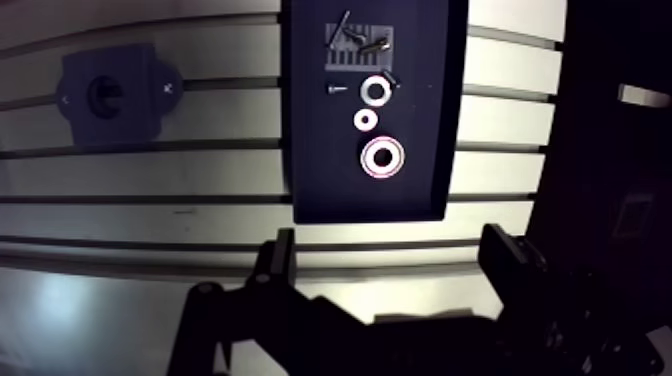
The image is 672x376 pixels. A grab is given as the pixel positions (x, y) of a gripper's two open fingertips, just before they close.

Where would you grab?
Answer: [[352, 173], [409, 137]]

